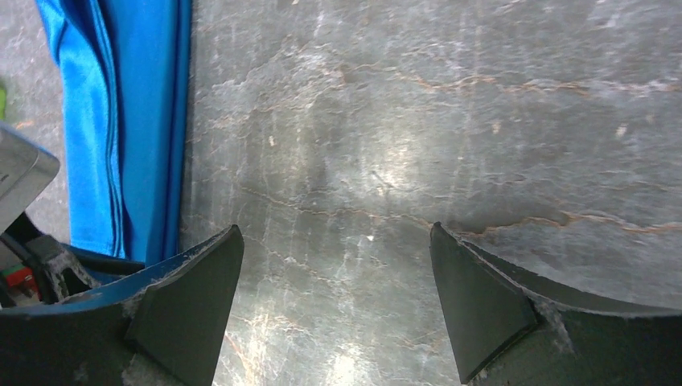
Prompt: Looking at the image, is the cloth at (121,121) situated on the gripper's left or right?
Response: Left

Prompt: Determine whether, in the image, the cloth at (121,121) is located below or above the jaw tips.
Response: Above

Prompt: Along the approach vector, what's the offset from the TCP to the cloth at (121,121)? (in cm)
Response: 12.9 centimetres

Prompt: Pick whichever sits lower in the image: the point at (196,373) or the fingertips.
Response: The point at (196,373)

